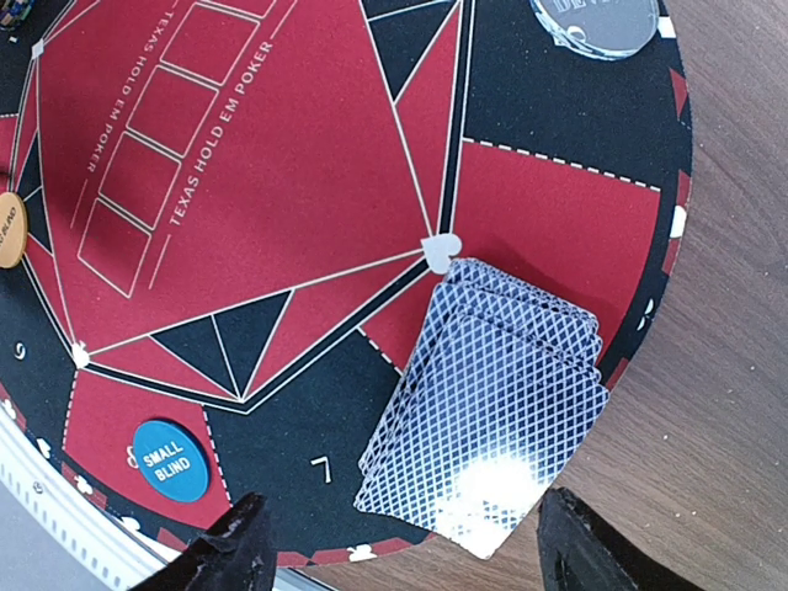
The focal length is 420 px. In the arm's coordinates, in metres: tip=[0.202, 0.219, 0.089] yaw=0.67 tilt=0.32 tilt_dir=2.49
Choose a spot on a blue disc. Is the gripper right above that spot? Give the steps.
Blue disc: at (174, 464)
Spot straight below the gripper: (416, 439)
Offset right in the image ≈ -0.127 m
Offset up in the image ≈ -0.041 m
Image right, in the arm's axes = (cos(yaw), sin(yaw)) = (cos(0.67), sin(0.67)) = (0.784, 0.621)
Image up, in the arm's axes = (-sin(yaw), cos(yaw)) = (-0.621, 0.784)
Move = offset right * image right + offset up * image up = -0.127 * (0.784, 0.621) + (-0.041) * (-0.621, 0.784) = (-0.074, -0.111) m
Goal = tip + move = (0.202, 0.219) + (-0.074, -0.111) = (0.128, 0.108) m
Distance to move = sqrt((-0.074)^2 + (-0.111)^2) = 0.133 m
Lined up (within 0.02 m)? 0.133 >= 0.02, so no
